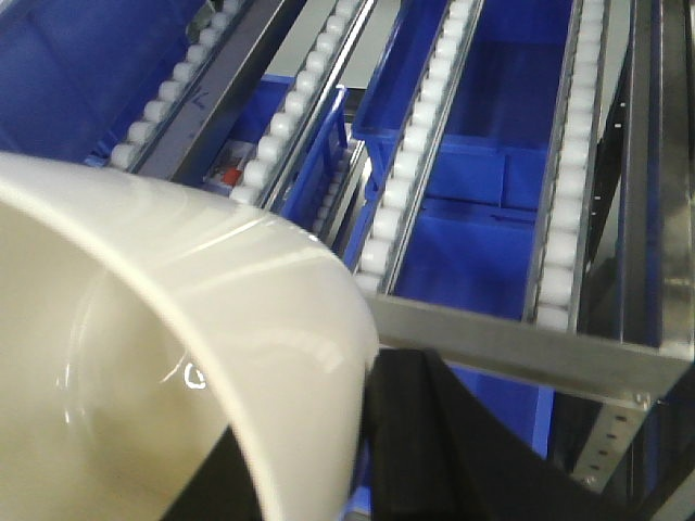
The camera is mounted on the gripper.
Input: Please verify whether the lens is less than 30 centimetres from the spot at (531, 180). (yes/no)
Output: No.
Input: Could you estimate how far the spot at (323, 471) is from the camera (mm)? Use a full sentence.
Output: The spot at (323, 471) has a depth from the camera of 84 millimetres.
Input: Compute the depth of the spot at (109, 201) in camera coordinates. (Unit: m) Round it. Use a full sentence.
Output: The spot at (109, 201) lies at roughly 0.09 metres from the camera.
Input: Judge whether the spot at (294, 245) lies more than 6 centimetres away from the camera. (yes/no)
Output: Yes.
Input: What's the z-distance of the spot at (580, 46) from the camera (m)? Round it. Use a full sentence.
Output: The camera sees the spot at (580, 46) at a depth of 0.58 metres.
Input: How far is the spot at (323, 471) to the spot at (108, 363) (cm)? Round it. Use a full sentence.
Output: In the real scene, the spot at (323, 471) and the spot at (108, 363) are separated by 10 centimetres, point to point.
